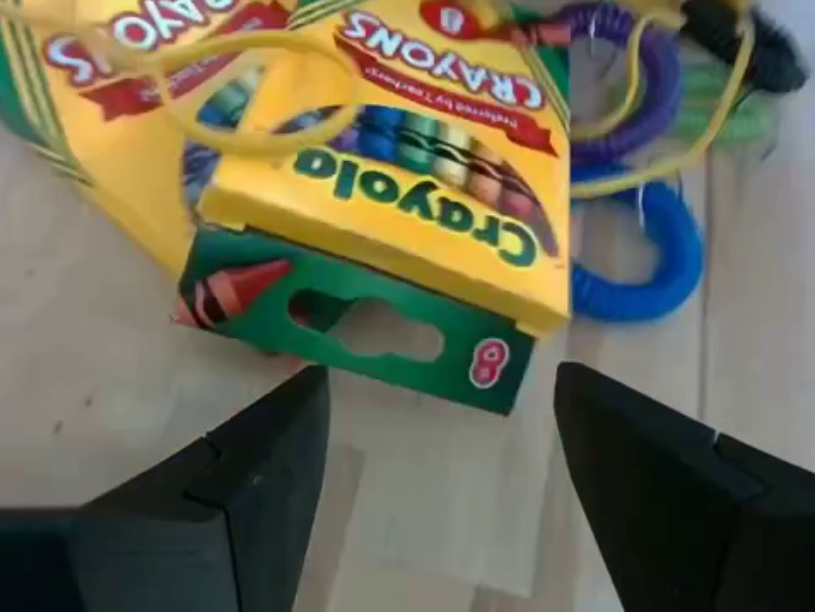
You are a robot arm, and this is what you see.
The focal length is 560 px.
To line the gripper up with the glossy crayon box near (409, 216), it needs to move 1.0 centimetres left.
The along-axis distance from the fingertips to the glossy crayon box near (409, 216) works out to 1.0 centimetres.
